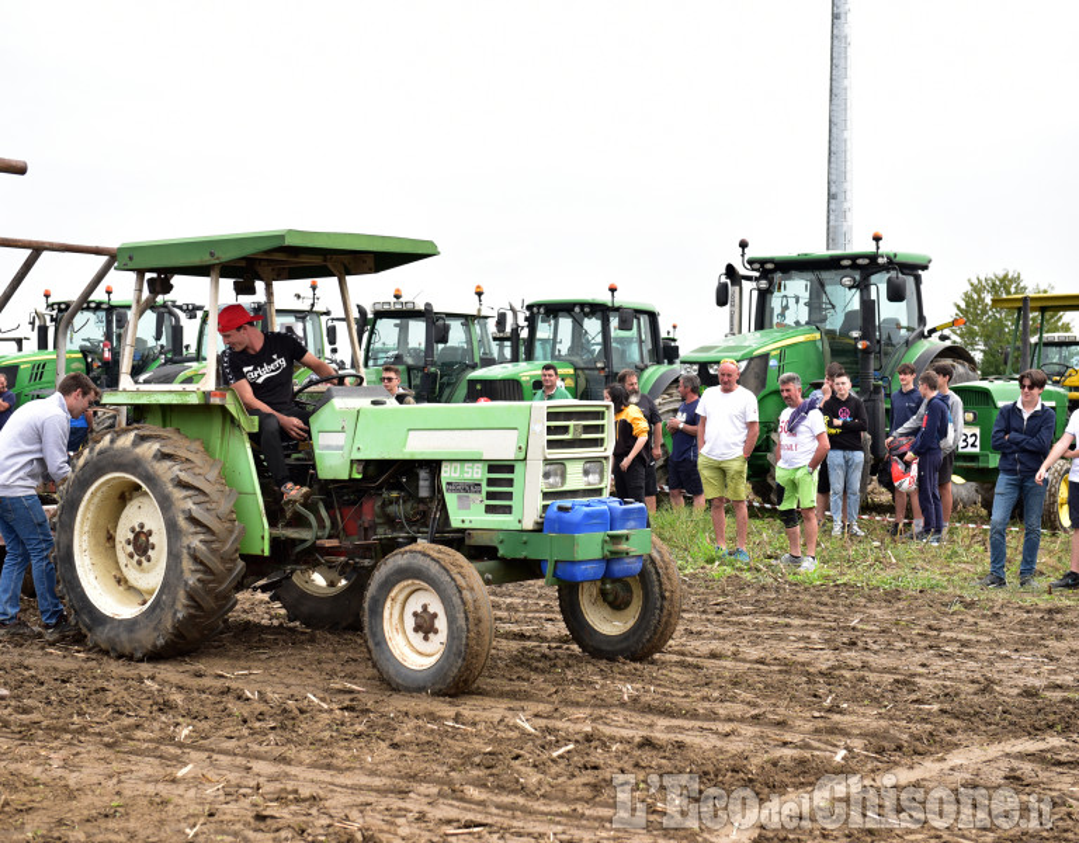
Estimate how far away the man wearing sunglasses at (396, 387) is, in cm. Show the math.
Edge pixels: (385, 365), (407, 404)
Real size: about 40.2 cm
Size in pixels = sqrt((407 - 385)^2 + (404 - 365)^2) = 45 px
Focal length: about 1310 px
Depth = focal length * real size / size in pixels = 1310 * 40.2 / 45 = 1170.3 cm
